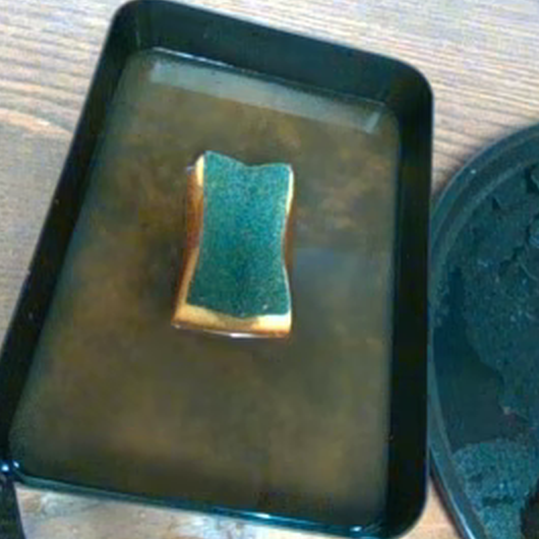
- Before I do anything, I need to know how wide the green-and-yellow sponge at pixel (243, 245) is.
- The green-and-yellow sponge at pixel (243, 245): about 4.9 cm.
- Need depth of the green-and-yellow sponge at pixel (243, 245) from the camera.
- Somewhere near 32.5 cm.
